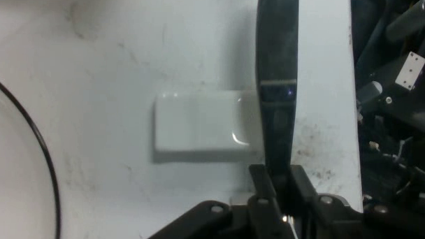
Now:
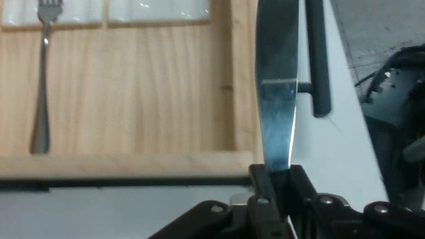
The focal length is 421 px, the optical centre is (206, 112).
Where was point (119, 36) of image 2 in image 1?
out of view
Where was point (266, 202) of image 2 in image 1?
on the gripper
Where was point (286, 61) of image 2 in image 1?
moved
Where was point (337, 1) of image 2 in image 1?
out of view
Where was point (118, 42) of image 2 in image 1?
out of view
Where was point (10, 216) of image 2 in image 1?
out of view
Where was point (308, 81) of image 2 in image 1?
out of view
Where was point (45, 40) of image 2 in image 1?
out of view
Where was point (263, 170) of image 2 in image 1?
on the gripper
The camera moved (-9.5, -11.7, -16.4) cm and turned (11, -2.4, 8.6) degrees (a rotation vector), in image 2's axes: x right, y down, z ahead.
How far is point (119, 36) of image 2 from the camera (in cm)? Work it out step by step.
In image 1: out of view, so can't triangulate
Depth by eye ≈ 46.5 cm
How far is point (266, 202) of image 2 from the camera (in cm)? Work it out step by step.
In image 1: it moves with the camera, so can't triangulate
Depth by eye ≈ 13.8 cm
